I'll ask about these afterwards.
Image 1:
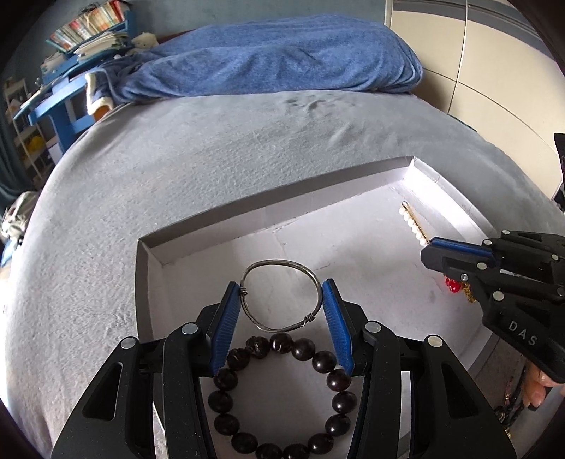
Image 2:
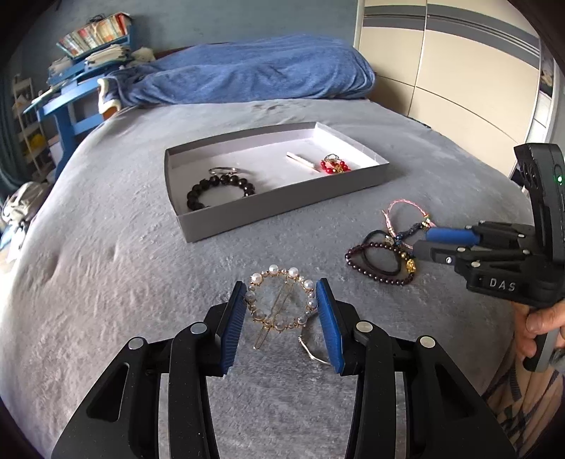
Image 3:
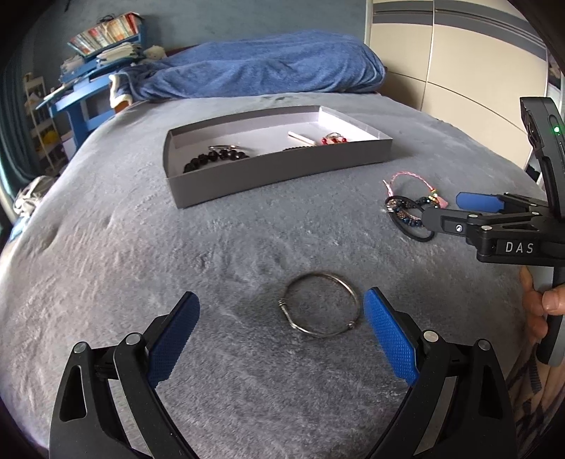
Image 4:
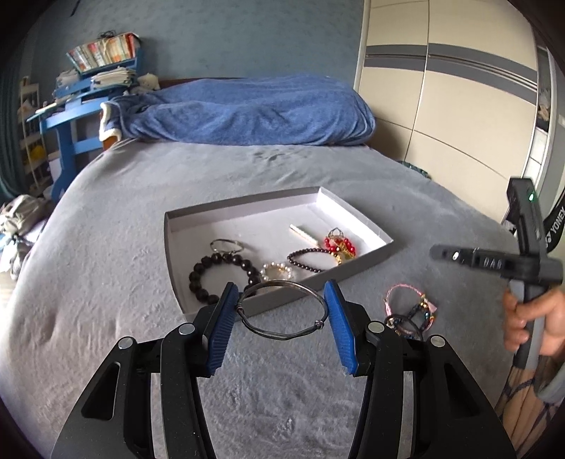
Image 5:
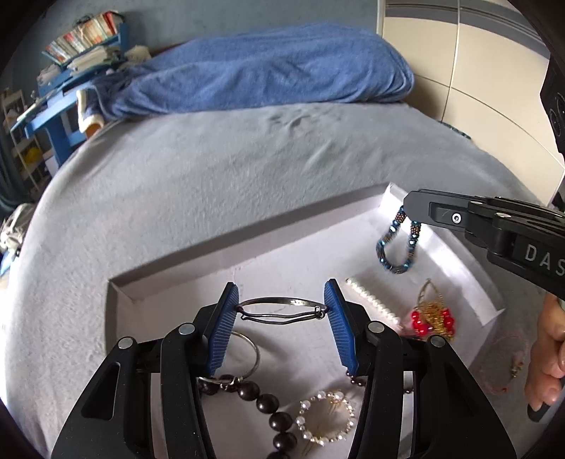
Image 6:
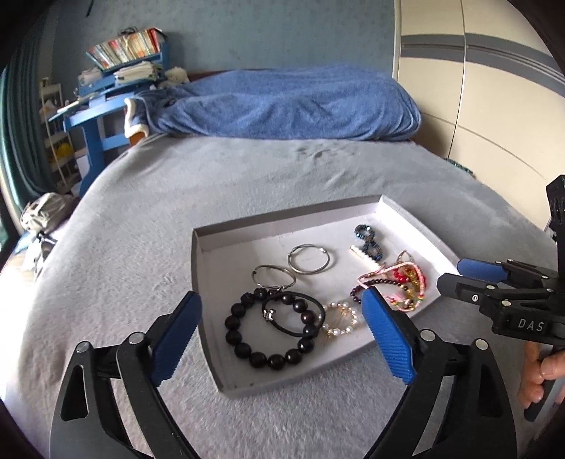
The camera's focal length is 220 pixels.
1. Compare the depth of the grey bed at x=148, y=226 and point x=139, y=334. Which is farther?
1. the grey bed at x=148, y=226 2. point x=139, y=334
1.
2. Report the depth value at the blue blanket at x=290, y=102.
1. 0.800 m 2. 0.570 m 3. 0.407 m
1.
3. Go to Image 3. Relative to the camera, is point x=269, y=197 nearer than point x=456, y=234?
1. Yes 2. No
2.
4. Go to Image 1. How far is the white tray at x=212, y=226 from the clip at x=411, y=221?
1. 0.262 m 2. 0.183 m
2.
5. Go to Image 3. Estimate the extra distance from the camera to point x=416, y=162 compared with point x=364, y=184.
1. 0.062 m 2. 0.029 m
1.
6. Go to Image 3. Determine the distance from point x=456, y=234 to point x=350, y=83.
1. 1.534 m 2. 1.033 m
2.
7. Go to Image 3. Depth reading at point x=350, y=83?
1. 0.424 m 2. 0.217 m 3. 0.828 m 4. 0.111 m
3.
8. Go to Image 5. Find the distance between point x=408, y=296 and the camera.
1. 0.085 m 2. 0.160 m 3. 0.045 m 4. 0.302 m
2.
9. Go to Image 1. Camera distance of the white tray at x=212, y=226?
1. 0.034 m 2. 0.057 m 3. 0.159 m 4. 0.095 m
3.
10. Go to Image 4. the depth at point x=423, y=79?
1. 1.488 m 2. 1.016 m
2.
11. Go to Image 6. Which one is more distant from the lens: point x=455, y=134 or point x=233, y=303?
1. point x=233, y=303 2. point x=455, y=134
2.
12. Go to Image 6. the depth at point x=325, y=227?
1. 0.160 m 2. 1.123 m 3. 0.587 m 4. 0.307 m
4.
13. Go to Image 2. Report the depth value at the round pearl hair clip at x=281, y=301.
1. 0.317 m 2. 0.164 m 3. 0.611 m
2.
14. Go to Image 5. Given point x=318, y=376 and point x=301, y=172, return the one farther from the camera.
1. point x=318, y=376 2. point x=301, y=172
2.
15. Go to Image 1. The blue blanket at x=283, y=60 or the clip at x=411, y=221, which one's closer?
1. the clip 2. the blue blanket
1.
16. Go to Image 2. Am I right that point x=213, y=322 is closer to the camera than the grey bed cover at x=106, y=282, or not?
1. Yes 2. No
1.
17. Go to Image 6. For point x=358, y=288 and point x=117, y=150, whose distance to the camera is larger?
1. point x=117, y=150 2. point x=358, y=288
1.
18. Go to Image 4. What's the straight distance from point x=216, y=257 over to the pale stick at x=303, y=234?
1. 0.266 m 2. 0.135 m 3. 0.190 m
2.
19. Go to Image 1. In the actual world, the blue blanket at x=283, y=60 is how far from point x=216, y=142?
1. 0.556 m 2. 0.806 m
1.
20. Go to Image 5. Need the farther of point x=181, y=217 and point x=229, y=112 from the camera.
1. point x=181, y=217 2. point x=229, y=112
2.
